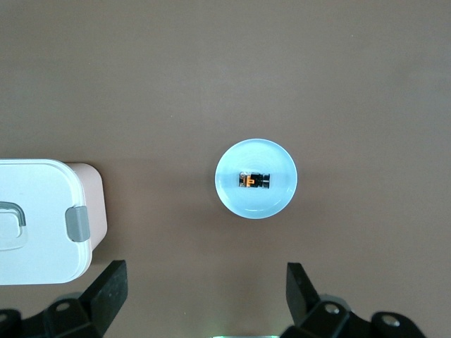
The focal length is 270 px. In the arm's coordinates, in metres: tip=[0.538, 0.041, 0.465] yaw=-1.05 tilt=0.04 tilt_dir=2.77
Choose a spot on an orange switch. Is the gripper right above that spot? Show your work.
Orange switch: pixel (255, 179)
Going straight down, the gripper lands at: (226, 167)
Gap right in the image ≈ 0.063 m
Gap up in the image ≈ -0.025 m
Image right, in the arm's axes = (cos(yaw), sin(yaw)) = (cos(-1.05), sin(-1.05)) = (0.498, -0.867)
Image up, in the arm's axes = (-sin(yaw), cos(yaw)) = (0.867, 0.498)
Move = gap right · image right + gap up · image up = 0.063 · (0.498, -0.867) + (-0.025) · (0.867, 0.498) = (0.010, -0.067) m
Target = tip + move = (0.538, 0.041) + (0.010, -0.067) = (0.548, -0.026) m
Length of the move = √(0.010² + (-0.067)²) = 0.068 m
Lined up (within 0.02 m)? 0.068 ≥ 0.02, so no
